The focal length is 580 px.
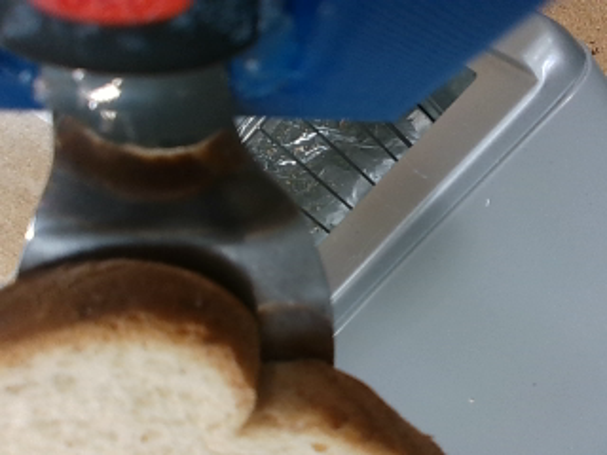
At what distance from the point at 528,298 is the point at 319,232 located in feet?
0.609

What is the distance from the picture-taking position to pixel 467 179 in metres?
0.200

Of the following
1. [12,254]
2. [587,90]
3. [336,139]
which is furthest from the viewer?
[12,254]

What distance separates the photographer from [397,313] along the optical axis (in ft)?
0.699

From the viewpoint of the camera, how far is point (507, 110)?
19.4cm

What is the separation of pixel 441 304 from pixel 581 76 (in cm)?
9.2

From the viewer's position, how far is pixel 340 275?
0.204 meters

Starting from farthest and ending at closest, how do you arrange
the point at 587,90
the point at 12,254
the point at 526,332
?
the point at 12,254, the point at 526,332, the point at 587,90

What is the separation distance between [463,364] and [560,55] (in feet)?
0.392

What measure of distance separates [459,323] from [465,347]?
12 millimetres

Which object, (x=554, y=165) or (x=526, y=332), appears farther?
(x=526, y=332)

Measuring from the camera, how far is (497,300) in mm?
221

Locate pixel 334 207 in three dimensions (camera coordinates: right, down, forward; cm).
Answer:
(1.5, -1.2, 38.8)

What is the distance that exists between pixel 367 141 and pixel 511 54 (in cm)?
18.1

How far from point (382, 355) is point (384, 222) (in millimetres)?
53

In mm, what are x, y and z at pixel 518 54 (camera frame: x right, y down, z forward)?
(68, -56, 193)

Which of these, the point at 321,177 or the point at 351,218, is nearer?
the point at 351,218

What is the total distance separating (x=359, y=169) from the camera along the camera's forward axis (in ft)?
1.247

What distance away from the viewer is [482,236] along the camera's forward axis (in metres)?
0.208

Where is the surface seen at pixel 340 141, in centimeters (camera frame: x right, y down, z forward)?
(1.8, -5.3, 36.8)

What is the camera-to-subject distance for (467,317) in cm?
22.1

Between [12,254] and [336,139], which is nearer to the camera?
[336,139]

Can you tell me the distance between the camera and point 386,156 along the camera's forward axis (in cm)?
38.0
